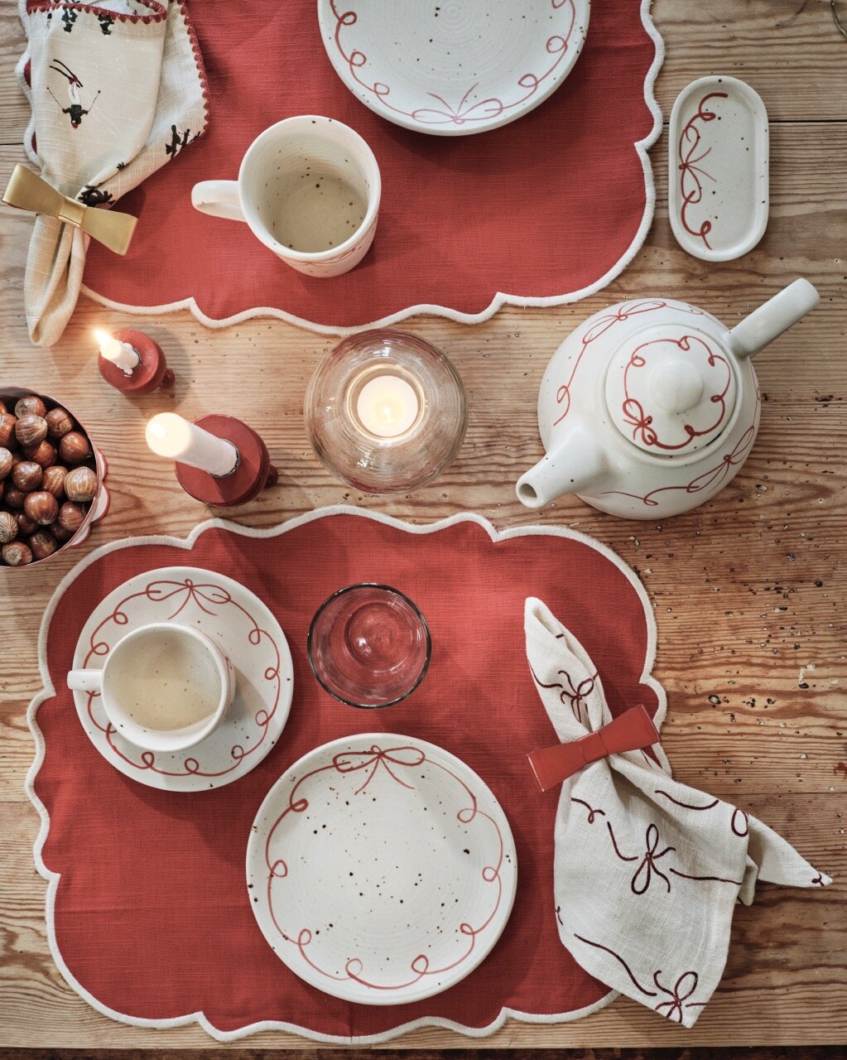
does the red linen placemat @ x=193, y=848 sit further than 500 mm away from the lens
yes
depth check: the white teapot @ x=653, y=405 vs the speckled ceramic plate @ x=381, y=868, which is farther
speckled ceramic plate
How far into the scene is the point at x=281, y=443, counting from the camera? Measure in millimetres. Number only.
844
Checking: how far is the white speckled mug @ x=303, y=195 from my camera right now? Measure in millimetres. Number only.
799
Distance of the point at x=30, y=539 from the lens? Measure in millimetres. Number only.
796
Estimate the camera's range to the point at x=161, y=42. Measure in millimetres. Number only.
829
